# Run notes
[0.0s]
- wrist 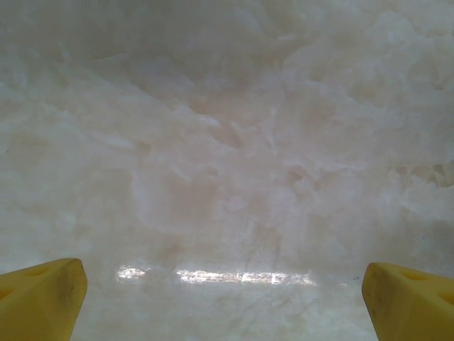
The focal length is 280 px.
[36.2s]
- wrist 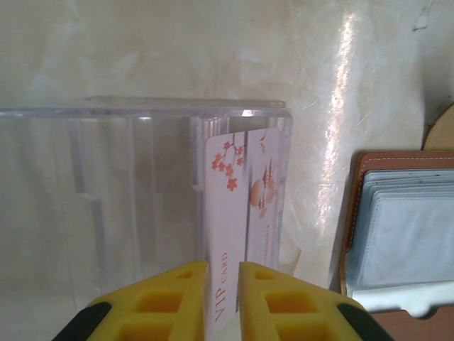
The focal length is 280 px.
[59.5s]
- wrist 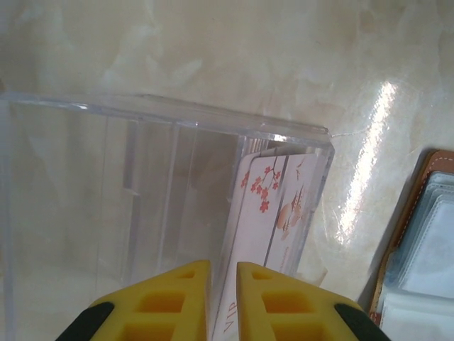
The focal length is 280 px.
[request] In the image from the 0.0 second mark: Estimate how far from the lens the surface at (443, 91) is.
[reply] 9.2 inches.
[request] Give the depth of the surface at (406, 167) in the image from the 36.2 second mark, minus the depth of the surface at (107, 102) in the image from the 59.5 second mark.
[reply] 0.9 inches.
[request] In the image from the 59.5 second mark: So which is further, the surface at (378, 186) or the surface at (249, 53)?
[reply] The surface at (378, 186).
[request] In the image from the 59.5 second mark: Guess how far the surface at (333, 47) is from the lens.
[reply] 5.1 inches.
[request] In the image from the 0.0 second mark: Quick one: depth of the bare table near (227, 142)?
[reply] 8.5 inches.
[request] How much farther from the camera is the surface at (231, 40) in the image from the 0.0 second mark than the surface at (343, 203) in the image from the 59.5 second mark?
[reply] 2.1 inches.
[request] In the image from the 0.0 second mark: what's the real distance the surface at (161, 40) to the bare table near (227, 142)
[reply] 3.4 inches.
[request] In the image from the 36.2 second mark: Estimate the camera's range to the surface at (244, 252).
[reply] 5.0 inches.
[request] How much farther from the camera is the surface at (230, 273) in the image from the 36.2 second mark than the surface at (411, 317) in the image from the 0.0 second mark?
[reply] 1.9 inches.
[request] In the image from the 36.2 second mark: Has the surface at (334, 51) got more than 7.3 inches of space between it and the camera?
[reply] No.
